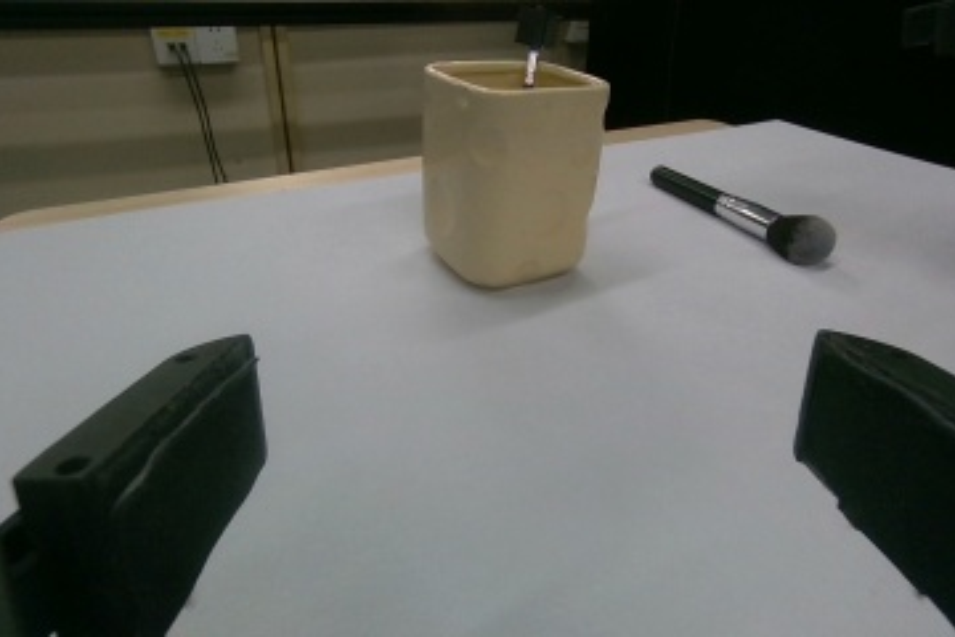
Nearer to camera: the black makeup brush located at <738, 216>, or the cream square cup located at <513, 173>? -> cream square cup
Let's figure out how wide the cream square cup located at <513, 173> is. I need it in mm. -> 95
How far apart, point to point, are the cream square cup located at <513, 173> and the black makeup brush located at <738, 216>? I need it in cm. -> 21.0
